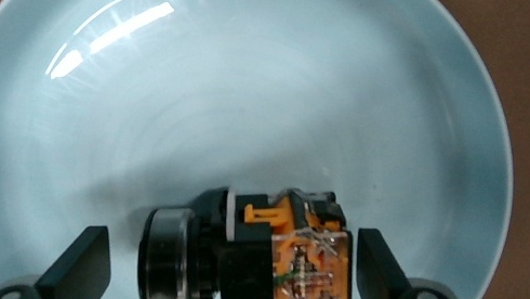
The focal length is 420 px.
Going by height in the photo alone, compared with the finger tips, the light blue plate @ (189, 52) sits higher.
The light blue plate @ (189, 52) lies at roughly 141 mm from the camera.
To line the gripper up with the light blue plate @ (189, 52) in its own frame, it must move 77 mm up.
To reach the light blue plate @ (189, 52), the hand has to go left.
